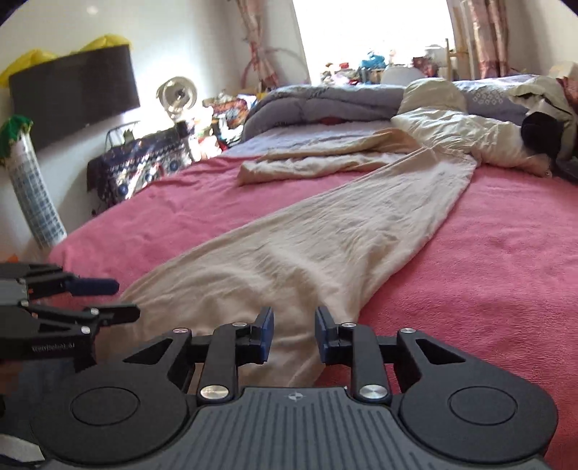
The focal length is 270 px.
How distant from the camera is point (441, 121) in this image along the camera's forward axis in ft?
1.978

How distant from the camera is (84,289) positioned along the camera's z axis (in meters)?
0.205

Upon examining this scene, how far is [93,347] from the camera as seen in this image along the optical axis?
0.437 ft

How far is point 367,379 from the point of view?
2.46 inches

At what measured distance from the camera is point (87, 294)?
0.209 metres

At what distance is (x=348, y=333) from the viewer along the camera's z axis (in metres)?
0.100

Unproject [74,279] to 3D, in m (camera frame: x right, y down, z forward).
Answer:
(-0.211, 0.028, 0.192)

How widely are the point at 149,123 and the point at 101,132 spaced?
410 millimetres

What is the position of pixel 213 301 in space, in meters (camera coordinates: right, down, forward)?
(-0.067, 0.042, 0.211)

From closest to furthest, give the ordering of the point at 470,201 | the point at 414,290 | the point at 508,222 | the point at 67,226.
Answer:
the point at 414,290, the point at 508,222, the point at 470,201, the point at 67,226

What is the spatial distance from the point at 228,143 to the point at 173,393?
6.899 ft

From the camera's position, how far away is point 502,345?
0.438 feet

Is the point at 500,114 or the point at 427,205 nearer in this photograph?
the point at 427,205

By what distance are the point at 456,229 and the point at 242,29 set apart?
9.565ft

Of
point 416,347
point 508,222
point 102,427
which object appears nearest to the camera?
point 102,427

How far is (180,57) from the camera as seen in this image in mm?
1681

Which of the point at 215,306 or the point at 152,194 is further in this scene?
the point at 152,194

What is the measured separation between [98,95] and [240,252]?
1.689 m

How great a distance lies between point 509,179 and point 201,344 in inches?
22.74

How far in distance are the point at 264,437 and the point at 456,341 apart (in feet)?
0.517

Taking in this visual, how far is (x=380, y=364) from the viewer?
0.228 feet

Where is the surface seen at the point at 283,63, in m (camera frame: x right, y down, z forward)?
(-0.121, -1.858, 2.234)

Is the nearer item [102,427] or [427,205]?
[102,427]
